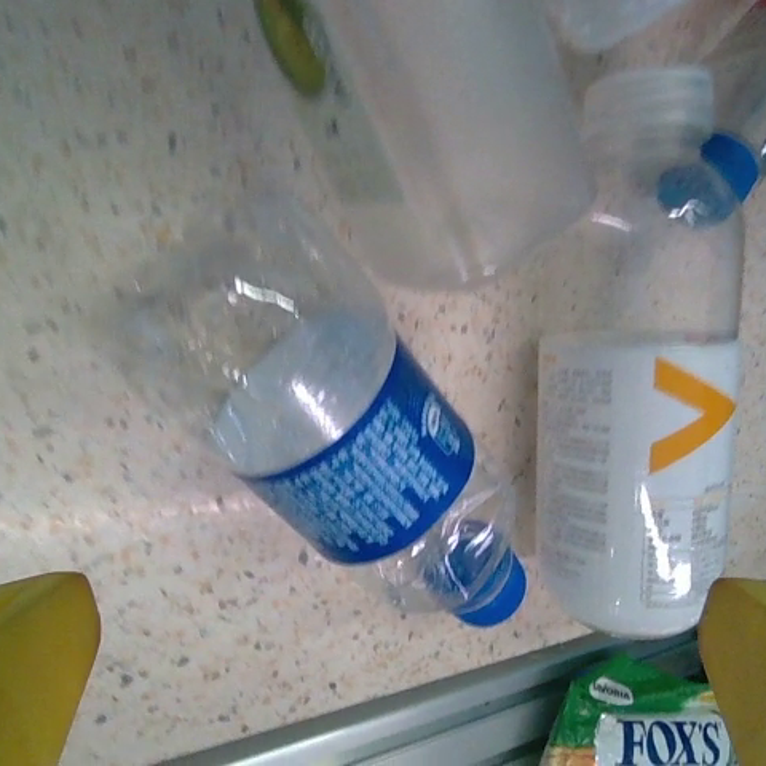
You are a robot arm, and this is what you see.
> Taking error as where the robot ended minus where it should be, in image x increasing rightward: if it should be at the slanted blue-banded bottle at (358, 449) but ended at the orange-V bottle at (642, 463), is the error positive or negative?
positive
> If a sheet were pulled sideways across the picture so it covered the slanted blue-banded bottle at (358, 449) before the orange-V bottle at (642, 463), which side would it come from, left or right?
left
